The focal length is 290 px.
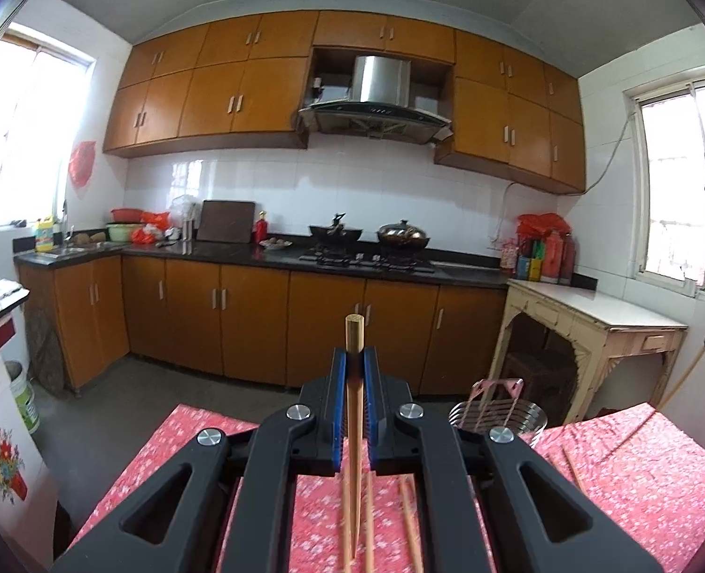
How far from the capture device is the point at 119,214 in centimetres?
154.3

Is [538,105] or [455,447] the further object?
[538,105]

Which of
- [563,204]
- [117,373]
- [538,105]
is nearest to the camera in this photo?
[117,373]

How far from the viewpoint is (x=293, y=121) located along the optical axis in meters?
1.433

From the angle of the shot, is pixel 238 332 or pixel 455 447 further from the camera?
pixel 238 332

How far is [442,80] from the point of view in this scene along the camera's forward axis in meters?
1.578

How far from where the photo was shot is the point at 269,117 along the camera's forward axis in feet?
4.668

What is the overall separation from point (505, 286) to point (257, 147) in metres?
1.821

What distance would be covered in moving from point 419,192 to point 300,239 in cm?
87.3

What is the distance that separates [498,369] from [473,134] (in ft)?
4.502

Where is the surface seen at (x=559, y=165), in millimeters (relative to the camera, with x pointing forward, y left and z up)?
(1479, -1407, 822)

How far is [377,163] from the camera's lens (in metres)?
1.843

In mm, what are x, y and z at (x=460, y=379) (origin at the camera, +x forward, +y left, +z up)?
(1567, -637, -550)

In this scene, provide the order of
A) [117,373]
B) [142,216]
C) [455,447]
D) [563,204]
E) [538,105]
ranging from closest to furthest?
[455,447] → [117,373] → [538,105] → [142,216] → [563,204]

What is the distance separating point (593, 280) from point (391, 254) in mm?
1419

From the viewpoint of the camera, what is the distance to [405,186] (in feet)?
6.155

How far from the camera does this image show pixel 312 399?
0.091 metres

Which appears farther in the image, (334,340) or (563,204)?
(563,204)

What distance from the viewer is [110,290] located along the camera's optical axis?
4.243 feet

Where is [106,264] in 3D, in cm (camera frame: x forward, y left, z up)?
(124.9, 144.7, 12.0)

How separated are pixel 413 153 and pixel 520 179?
31.76 inches

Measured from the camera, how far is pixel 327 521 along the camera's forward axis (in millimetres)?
278

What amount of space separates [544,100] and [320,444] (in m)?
2.300
